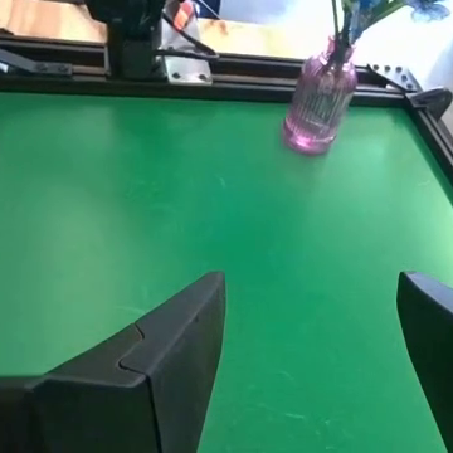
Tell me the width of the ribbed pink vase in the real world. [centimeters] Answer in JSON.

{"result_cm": 5.7}

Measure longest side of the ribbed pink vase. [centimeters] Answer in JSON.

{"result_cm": 11.6}

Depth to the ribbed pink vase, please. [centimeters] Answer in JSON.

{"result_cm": 41.2}

